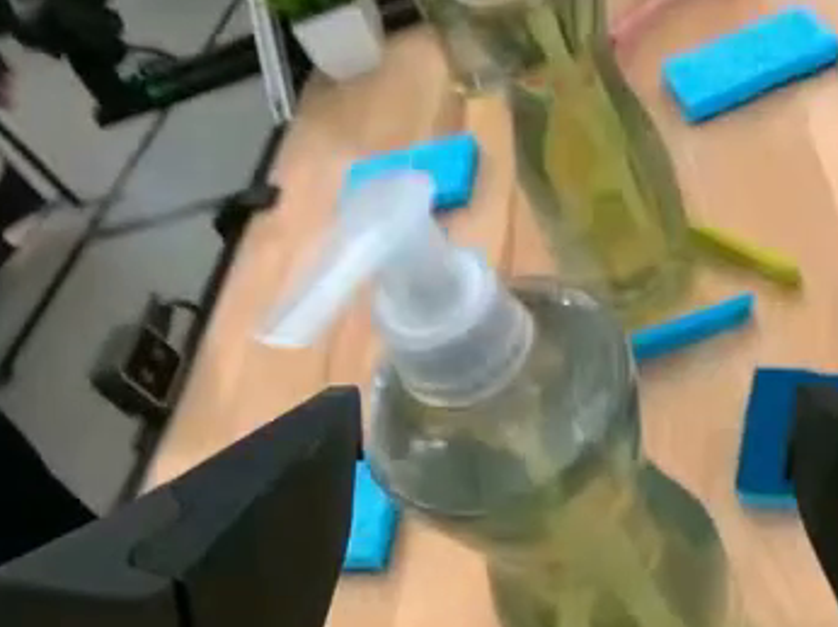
**How much more must the gripper move forward for its fingers to be level with the bottle @ [504, 444]?**
Approx. 1.2 inches

**In end-effector terms, how much left/right and up/down until the tool tip points at the bottle @ [504, 444]?**
Left by 0.3 inches, down by 1.0 inches

